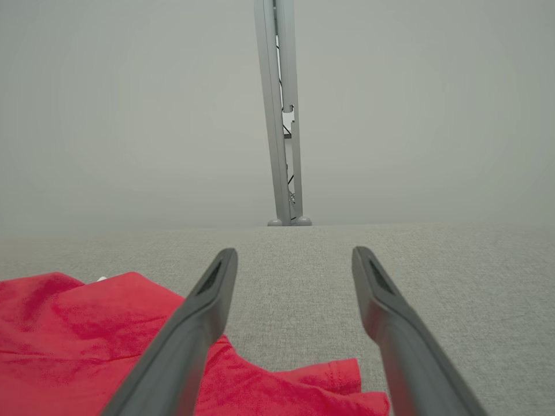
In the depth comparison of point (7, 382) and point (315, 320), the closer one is point (7, 382).
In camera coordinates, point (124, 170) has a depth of 712mm.
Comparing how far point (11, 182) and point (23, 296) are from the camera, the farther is point (11, 182).
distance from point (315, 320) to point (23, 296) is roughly 221mm
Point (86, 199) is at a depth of 758mm.
